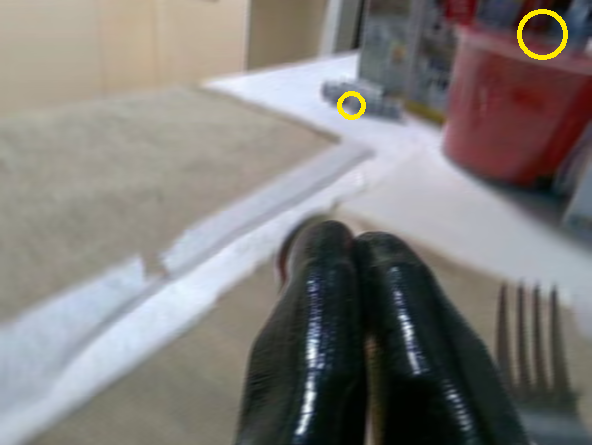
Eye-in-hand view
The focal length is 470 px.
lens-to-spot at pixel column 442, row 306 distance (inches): 2.9
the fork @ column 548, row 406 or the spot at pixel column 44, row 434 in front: spot at pixel column 44, row 434
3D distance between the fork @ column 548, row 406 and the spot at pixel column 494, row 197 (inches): 6.6
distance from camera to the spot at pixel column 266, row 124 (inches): 13.5
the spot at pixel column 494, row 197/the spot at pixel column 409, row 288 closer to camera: spot at pixel column 409, row 288
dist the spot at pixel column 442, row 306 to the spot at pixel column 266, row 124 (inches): 11.3
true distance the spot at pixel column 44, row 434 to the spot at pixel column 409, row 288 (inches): 4.2
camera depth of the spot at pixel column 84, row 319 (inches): 6.3
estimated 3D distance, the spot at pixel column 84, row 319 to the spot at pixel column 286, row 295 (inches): 4.2
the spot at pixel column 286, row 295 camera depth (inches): 3.1
